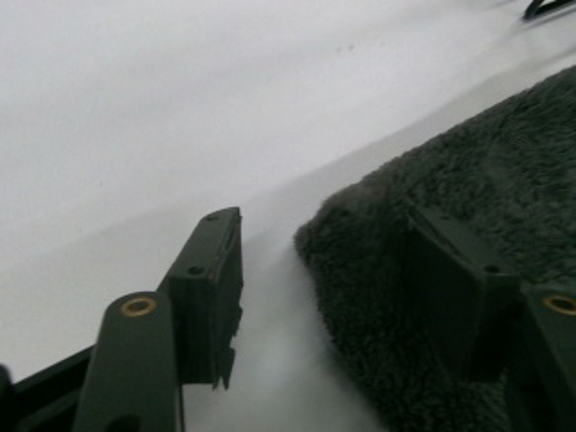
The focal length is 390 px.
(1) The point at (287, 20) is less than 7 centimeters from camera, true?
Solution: No
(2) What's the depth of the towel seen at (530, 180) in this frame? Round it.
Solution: 12 centimeters
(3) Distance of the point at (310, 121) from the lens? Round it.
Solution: 15 centimeters
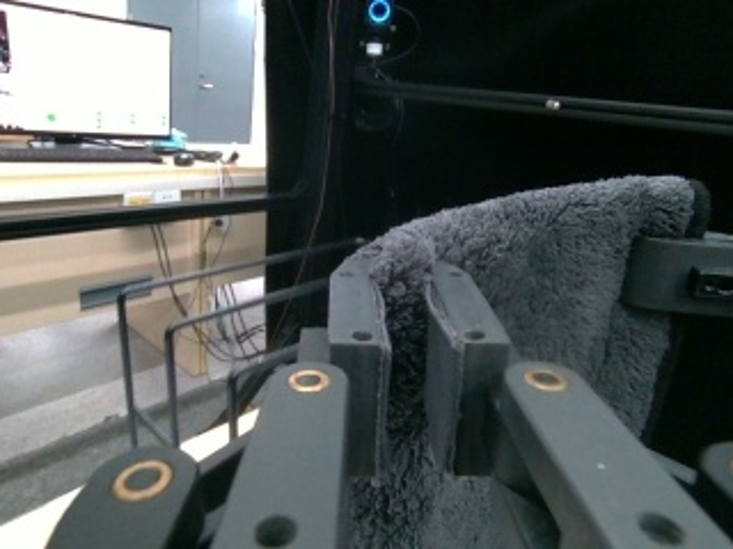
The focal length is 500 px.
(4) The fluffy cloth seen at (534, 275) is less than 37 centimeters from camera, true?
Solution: Yes
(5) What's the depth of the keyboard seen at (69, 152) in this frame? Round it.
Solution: 142 centimeters
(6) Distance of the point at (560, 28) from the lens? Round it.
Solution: 108 centimeters
